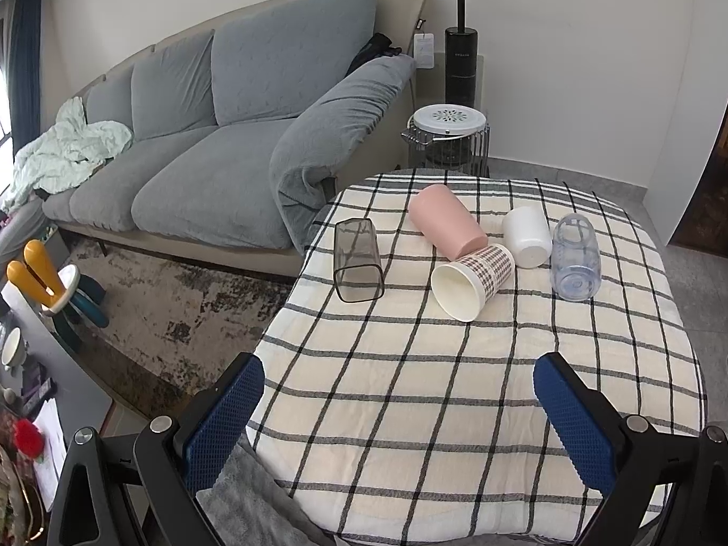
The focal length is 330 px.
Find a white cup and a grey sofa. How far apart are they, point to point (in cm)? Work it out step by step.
White cup: pixel (528, 238), depth: about 40.4 cm
Grey sofa: pixel (217, 130), depth: about 117.2 cm
Difference across the image: about 109.4 cm
Depth difference = 117.2 - 40.4 = 76.8 cm
Total distance = sqrt(difference across the image^2 + depth difference^2) = sqrt(109.4^2 + 76.8^2) = 133.7 cm
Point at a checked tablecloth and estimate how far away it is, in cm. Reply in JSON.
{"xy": [456, 407], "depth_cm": 31.3}
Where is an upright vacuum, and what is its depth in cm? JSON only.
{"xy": [460, 23], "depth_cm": 90.3}
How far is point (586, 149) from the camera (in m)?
1.27
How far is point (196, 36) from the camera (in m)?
1.07
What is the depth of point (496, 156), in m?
1.44
